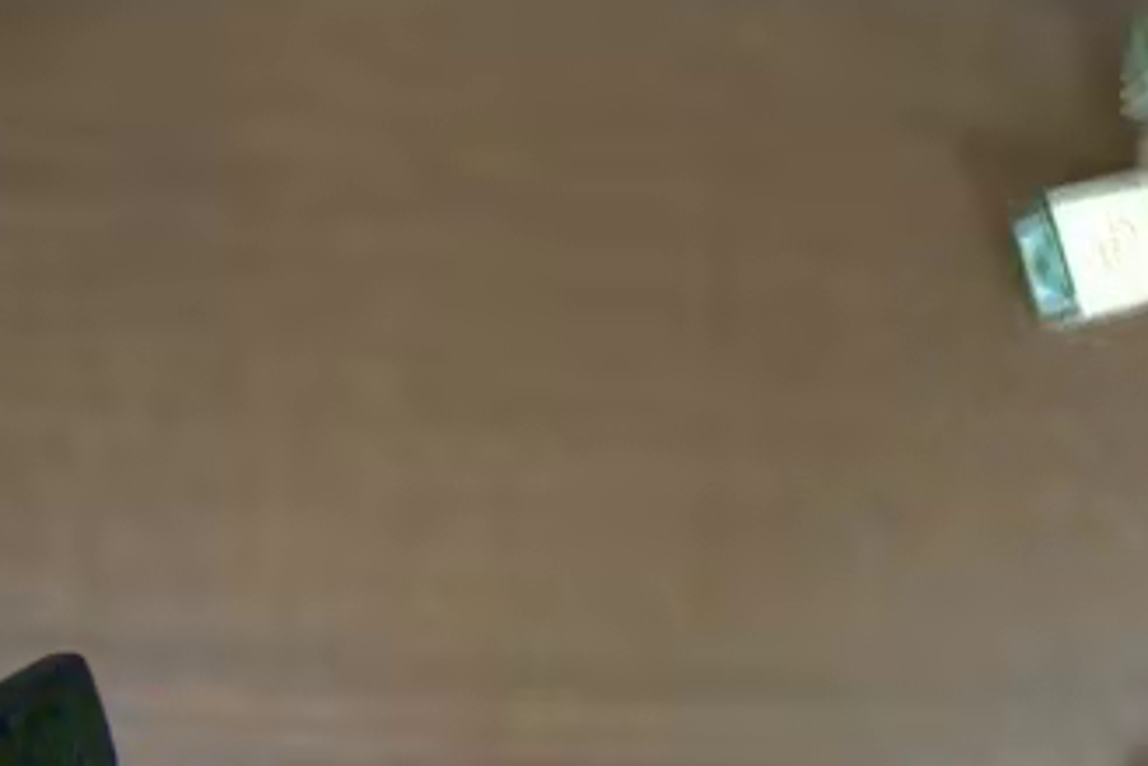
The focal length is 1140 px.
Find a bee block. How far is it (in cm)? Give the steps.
Location: (1097, 239)
Edge pixels: (1081, 186), (1116, 314)
Apparent span = sqrt((1116 - 1081)^2 + (314 - 186)^2) = 133 px
Actual span ≈ 3.5 cm
Distance = focal length * actual span / apparent span = 1140 * 3.5 / 133 = 30.0 cm
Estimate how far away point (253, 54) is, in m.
0.325
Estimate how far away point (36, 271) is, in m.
0.312
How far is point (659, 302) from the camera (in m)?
0.319
